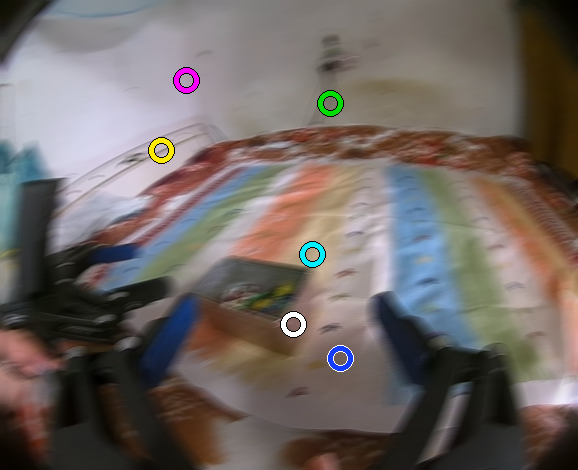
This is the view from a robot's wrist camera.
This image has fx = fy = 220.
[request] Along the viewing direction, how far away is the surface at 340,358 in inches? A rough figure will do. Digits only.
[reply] 9
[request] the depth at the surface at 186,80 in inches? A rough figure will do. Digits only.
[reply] 45
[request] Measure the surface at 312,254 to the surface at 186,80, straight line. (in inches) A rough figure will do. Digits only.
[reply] 60
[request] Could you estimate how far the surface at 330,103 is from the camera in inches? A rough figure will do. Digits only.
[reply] 40
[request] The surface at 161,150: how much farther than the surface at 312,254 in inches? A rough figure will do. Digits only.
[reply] 26
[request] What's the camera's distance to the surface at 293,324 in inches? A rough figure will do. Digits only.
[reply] 9
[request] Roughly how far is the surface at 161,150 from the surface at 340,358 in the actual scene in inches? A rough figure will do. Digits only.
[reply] 52
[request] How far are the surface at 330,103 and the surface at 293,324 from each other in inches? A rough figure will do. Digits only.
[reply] 46
